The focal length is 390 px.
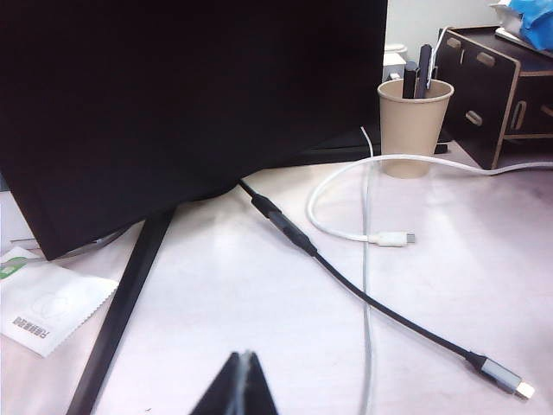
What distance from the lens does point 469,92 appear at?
46.2 cm

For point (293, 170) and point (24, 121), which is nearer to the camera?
point (24, 121)

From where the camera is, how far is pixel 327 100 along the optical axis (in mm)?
394

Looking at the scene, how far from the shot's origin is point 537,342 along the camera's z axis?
255 millimetres

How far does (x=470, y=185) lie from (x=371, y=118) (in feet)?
0.427

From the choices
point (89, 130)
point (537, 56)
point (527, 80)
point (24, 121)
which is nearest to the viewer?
point (24, 121)

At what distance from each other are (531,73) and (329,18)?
7.91 inches

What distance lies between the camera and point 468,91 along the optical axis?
464mm

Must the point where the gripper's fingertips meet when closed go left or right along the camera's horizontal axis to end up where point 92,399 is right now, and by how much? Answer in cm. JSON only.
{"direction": "left", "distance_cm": 10.7}

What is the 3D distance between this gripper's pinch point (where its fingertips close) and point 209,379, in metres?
0.173

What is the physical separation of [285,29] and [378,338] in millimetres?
251

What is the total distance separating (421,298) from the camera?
11.51 inches

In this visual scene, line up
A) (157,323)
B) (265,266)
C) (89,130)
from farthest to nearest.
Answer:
(265,266) → (157,323) → (89,130)

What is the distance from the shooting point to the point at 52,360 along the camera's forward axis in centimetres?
26.6

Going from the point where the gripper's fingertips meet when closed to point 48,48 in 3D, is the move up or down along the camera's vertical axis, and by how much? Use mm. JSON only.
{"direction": "up", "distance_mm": 132}

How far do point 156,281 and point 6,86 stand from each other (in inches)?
6.84

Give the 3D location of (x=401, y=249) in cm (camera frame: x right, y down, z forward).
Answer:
(10.2, 3.6, 34.1)

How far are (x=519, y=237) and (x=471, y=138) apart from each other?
6.47 inches

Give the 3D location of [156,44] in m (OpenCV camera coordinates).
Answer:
(-0.087, -0.112, 0.269)

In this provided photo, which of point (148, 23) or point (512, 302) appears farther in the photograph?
point (512, 302)

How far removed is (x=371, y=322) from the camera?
0.277 meters

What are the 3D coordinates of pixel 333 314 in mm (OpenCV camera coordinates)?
(36, 77, 286)

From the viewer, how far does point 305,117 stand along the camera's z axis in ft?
1.267

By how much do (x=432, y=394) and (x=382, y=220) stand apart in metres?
0.179

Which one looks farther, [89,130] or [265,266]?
[265,266]

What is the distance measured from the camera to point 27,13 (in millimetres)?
219

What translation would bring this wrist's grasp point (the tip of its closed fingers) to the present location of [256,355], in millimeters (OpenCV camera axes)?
(-9, 60, 167)
